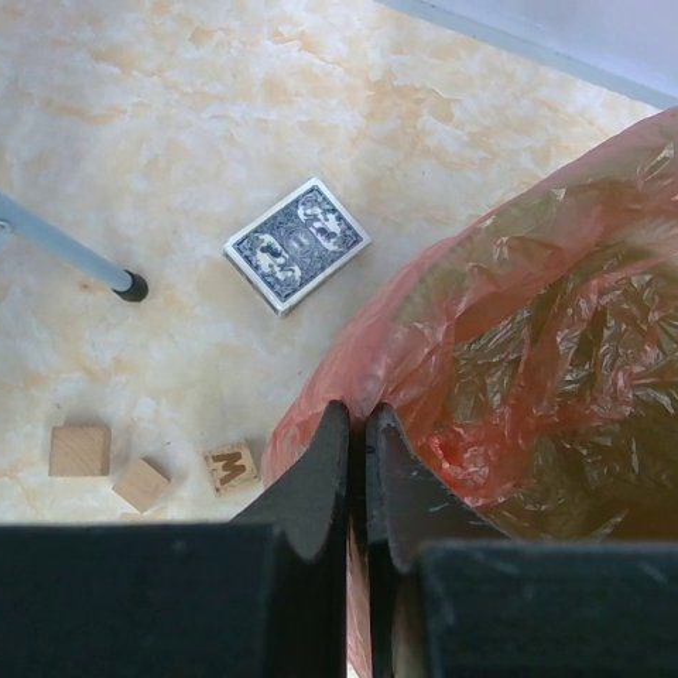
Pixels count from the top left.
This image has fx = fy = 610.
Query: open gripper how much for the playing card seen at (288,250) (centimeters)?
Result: 8.9 cm.
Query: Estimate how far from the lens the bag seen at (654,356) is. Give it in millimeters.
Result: 279 mm.
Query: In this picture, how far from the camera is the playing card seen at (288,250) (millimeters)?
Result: 442 mm.
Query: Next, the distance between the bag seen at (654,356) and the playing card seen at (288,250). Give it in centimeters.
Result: 25.9 cm.
